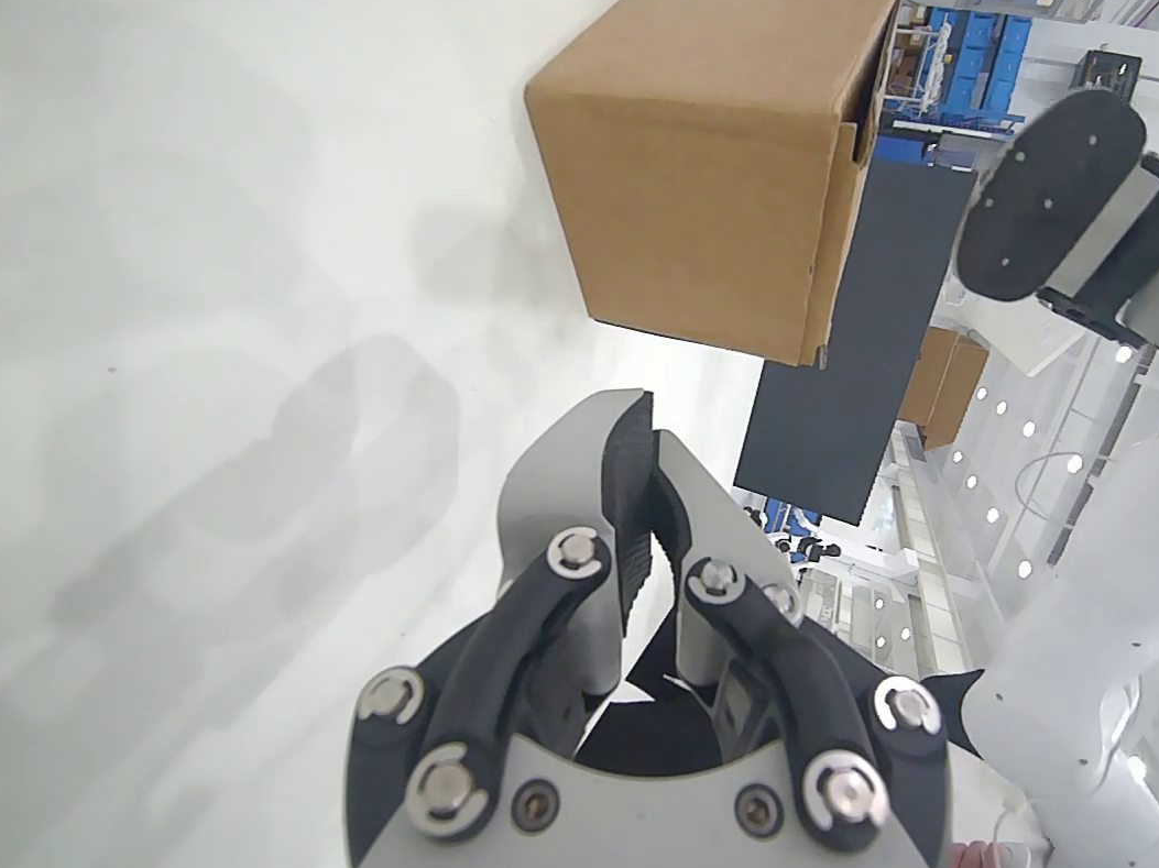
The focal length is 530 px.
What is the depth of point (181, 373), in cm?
8.1
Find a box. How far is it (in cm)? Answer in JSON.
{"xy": [703, 129], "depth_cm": 12.1}
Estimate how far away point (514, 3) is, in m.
0.12
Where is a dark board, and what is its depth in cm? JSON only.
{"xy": [817, 435], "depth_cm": 115.2}
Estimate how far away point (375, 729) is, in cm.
6.3
